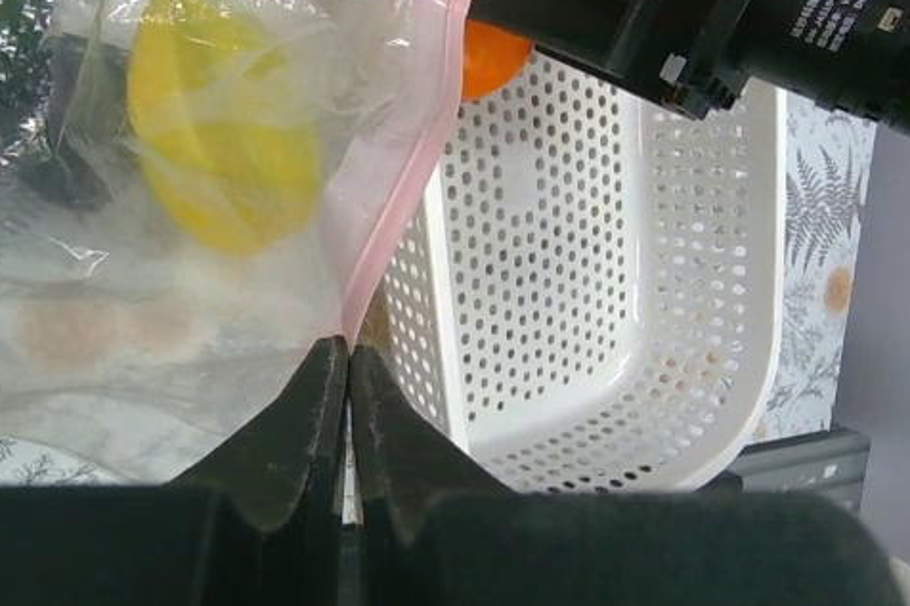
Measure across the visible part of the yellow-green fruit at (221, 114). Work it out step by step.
True span ≈ 6.3 cm
Edges: (135, 148), (299, 85)
Span in the image = sqrt((299 - 135)^2 + (148 - 85)^2) = 176 px
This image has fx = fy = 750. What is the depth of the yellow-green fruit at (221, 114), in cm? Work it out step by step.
Distance from the camera = focal length * true span / span in the image = 750 * 6.3 / 176 = 26.8 cm
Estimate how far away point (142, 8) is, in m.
0.259
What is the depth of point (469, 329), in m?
0.422
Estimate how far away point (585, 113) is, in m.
0.445
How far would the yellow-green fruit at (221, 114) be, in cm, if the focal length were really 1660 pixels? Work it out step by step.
Distance from the camera = focal length * true span / span in the image = 1660 * 6.3 / 176 = 59.4 cm
